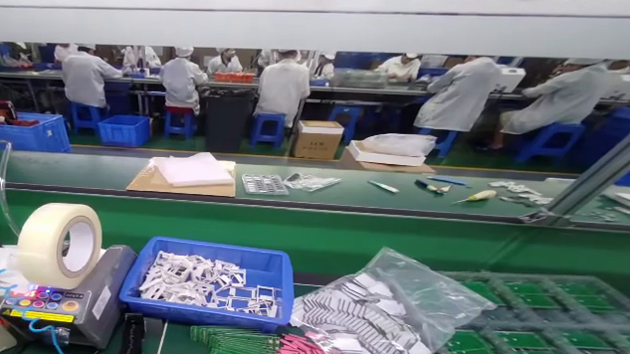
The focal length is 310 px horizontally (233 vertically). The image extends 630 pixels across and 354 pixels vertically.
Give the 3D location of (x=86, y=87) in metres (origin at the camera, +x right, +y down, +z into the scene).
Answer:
(-2.375, -1.372, 3.134)

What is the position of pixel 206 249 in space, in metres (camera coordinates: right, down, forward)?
(-0.181, 0.165, 0.524)

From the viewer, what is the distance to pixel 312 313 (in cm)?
47.8

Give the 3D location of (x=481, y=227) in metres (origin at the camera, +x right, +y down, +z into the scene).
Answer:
(0.475, 0.217, 1.174)

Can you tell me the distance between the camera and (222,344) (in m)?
0.371

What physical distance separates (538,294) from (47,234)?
818mm

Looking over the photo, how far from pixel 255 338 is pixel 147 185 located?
0.681 metres

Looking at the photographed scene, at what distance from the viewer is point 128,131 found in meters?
3.358

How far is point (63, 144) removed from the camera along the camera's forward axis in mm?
1980

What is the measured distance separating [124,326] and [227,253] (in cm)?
24.4

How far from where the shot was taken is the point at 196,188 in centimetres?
86.6

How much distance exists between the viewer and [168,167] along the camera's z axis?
97.7cm

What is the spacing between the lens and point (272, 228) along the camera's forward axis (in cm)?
123.3

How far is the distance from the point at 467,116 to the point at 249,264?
13.912 ft

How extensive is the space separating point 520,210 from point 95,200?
158.2 cm

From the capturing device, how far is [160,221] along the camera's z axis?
1279mm

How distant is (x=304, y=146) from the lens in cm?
360.1
